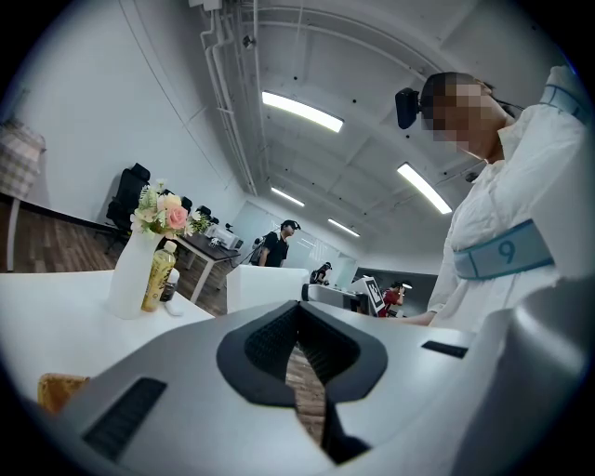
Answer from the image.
The pack at x=268, y=288 is how far from the camera? Round it.
=> about 14 cm
Compare the depth of the point at x=242, y=190 and the point at x=362, y=179; which is closer to the camera?
=> the point at x=362, y=179
Compare the point at x=279, y=156 with the point at x=190, y=172: which one is closer to the camera?
=> the point at x=190, y=172
Tell me the distance from the camera to the point at x=254, y=231. Round it.
=> about 519 cm
Is the point at x=386, y=154 less than 100 cm from the camera? (Y/N)
=> N
Guess how far the point at x=246, y=173 is from the lens. Round it.
=> about 396 cm
